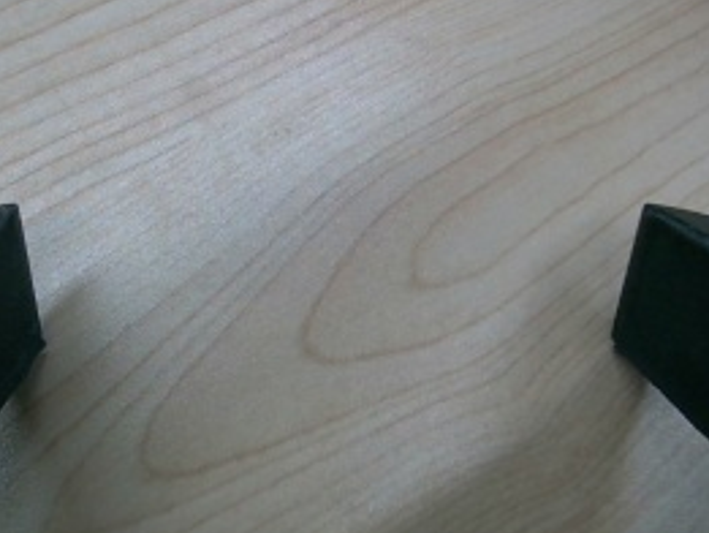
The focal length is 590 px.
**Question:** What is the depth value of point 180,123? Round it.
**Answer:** 11 centimeters.

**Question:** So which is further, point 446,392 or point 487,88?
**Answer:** Point 487,88.

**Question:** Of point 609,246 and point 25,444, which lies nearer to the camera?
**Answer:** Point 25,444.

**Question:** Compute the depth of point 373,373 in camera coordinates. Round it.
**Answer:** 10 centimeters.

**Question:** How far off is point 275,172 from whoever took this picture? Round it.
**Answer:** 11 centimeters.

